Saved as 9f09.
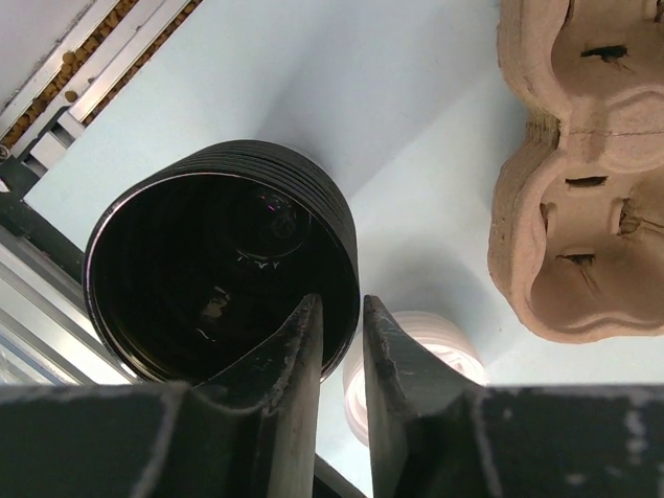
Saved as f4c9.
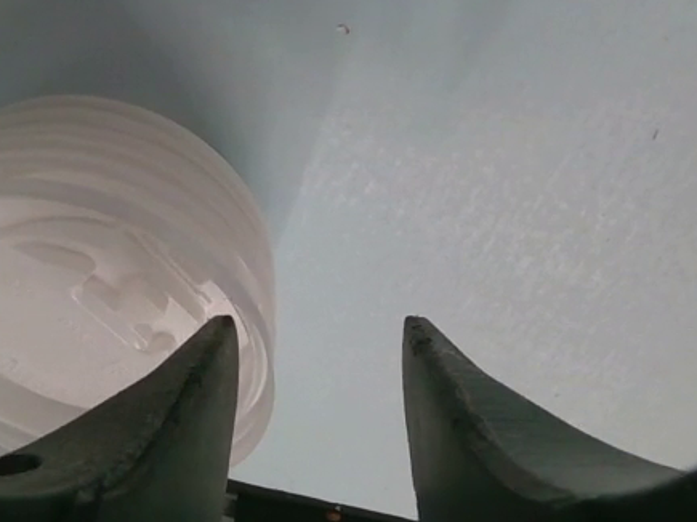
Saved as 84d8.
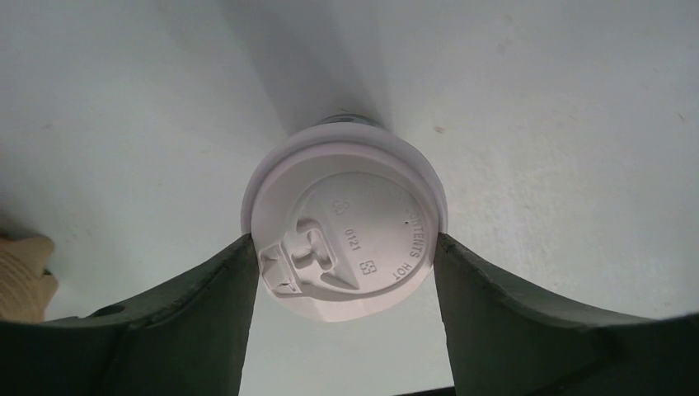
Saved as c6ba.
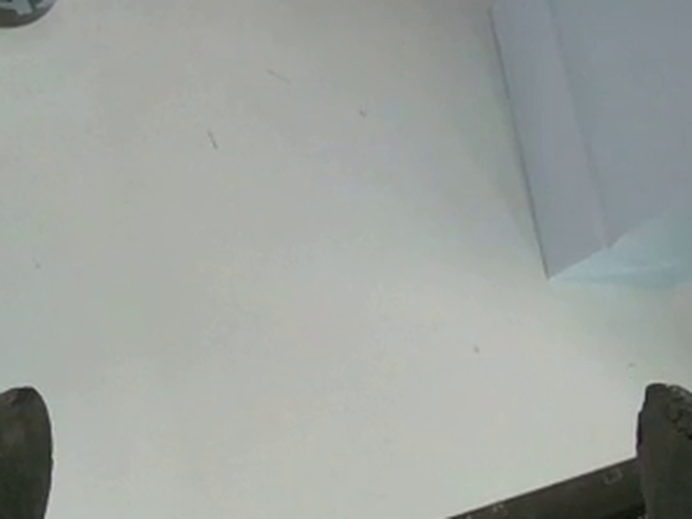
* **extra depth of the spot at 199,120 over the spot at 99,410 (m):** 0.091
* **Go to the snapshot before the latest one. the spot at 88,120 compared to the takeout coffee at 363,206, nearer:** takeout coffee at 363,206
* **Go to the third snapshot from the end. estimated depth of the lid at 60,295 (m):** 0.152
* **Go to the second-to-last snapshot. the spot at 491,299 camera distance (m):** 0.087
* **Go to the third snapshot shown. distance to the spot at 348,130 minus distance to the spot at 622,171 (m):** -0.100
